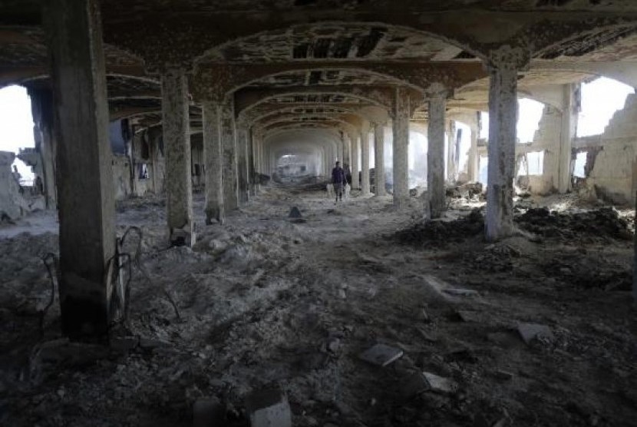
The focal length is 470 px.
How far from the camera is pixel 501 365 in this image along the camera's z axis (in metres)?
3.85

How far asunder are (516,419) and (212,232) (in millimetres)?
8653

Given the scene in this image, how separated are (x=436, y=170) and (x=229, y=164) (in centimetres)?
651

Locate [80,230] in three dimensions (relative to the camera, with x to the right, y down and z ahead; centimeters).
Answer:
(-204, 14, 402)

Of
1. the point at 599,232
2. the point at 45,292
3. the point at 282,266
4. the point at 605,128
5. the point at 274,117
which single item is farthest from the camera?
the point at 274,117

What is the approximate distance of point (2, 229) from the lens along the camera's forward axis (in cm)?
1283

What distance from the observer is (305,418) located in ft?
10.3

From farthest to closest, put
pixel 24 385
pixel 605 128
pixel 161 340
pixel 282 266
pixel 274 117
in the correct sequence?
pixel 274 117 → pixel 605 128 → pixel 282 266 → pixel 161 340 → pixel 24 385

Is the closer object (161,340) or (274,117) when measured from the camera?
(161,340)

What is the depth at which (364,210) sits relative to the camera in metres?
17.3

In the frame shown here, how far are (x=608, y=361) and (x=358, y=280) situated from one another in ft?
11.4

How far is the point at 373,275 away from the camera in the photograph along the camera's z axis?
7.19m

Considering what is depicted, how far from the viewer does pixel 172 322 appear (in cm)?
500

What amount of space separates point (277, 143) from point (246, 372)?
4177cm

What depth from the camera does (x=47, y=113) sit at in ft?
55.1

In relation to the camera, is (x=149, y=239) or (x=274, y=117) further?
(x=274, y=117)

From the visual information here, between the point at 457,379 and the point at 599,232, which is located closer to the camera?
the point at 457,379

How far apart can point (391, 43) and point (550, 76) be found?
7.83 m

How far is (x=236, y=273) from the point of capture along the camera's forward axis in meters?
7.29

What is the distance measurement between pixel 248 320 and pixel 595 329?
351 centimetres

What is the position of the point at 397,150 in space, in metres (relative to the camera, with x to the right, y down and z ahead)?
(2.78, -2.22, 16.41)

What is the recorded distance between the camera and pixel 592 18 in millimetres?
8594

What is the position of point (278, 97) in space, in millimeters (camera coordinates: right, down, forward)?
(-1446, -4253, 17125)
